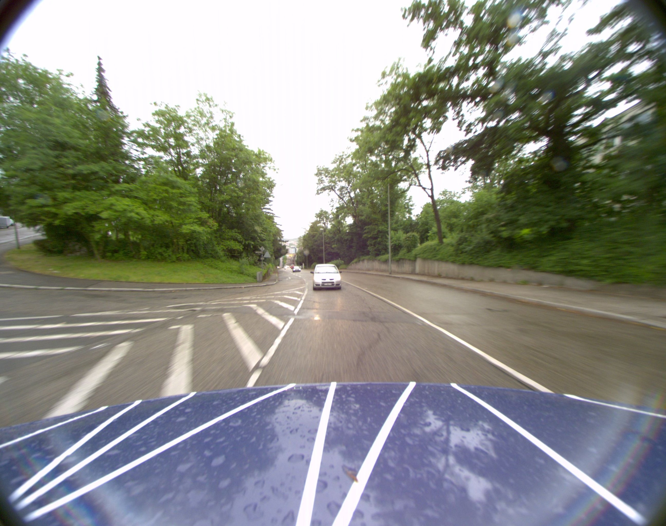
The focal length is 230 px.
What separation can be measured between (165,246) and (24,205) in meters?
7.50

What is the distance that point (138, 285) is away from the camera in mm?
13824

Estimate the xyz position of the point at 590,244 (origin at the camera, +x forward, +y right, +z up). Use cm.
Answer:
(894, 978, 80)

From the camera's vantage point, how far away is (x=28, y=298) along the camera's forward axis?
10.0 m

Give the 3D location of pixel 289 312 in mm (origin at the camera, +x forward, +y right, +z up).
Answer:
(7773, -1475, -1571)

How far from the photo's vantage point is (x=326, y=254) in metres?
64.0

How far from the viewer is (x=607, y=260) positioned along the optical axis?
799 cm

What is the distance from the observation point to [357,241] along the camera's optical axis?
1478 inches

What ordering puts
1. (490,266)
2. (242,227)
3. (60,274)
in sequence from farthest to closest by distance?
(242,227), (60,274), (490,266)

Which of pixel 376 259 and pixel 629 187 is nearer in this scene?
pixel 629 187

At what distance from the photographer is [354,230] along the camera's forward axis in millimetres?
42160

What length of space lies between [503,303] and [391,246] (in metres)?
19.0

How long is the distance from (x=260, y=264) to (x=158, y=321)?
21673 millimetres

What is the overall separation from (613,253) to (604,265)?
0.45 metres

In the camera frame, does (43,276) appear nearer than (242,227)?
Yes

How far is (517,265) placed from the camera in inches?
445

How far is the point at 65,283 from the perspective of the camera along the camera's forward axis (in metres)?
12.6

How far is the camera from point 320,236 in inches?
2838

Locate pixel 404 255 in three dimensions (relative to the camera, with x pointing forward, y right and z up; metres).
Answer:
(23.72, 7.09, 1.02)

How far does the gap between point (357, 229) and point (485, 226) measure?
1192 inches

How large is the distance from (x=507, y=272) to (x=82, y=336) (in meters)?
16.1

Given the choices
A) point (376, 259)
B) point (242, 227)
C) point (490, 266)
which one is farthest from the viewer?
point (376, 259)

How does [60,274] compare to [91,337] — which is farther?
[60,274]
